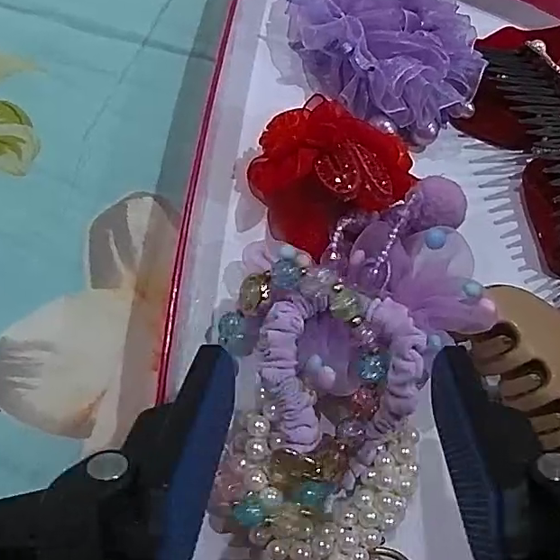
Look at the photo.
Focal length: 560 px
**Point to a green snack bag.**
Not in this picture

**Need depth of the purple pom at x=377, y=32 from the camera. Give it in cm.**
19.2

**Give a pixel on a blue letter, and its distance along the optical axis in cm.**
Not in view

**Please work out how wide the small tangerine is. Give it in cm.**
Not in frame

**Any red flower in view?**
Yep

